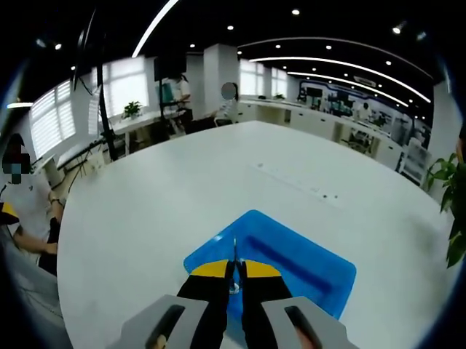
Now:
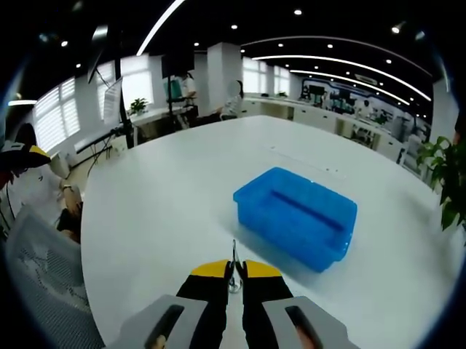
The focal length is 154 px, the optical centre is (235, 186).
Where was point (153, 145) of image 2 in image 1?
[132, 160]
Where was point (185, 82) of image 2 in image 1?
[179, 85]
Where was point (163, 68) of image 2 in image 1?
[155, 71]
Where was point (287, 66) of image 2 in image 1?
[284, 68]
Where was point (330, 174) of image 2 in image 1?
[328, 203]
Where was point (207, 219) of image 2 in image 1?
[169, 272]
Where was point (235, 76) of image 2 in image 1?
[231, 78]
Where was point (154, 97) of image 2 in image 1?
[149, 99]
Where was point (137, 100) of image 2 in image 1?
[131, 103]
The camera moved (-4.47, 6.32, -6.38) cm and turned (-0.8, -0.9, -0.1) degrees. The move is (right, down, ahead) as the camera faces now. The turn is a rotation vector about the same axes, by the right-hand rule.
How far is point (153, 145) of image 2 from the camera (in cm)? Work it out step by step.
In image 1: (132, 160)
Lens distortion: too large to triangulate
Depth by eye ≈ 56.2 cm
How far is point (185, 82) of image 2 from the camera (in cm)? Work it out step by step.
In image 1: (179, 85)
Lens distortion: too large to triangulate
Depth by eye ≈ 194.3 cm
